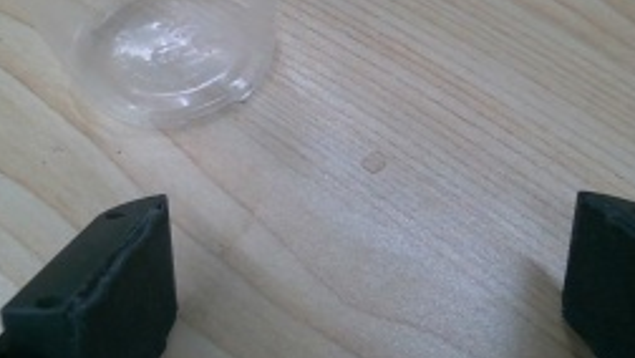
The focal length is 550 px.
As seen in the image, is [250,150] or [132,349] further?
[250,150]

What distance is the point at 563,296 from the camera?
0.101 metres

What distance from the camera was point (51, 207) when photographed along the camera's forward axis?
114mm

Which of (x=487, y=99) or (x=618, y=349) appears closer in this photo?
(x=618, y=349)

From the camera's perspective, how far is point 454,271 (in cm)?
10.6

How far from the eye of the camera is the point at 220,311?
102 millimetres

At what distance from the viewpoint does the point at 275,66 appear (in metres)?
0.133

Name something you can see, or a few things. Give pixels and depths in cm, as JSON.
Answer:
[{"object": "cup", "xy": [172, 41], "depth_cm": 13.5}]

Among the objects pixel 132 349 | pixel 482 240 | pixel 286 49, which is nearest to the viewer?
pixel 132 349

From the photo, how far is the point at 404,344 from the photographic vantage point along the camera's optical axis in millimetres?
99

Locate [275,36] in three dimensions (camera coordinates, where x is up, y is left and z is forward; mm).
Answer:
(36, 10, 138)

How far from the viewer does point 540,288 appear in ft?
0.343

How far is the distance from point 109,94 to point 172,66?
0.016 metres

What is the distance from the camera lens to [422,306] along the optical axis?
103 millimetres

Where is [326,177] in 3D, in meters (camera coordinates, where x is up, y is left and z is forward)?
(0.000, -0.002, 0.117)

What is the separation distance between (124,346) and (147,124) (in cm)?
6.6

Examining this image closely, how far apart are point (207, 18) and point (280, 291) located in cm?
7.4

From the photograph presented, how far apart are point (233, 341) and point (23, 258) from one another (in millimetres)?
46
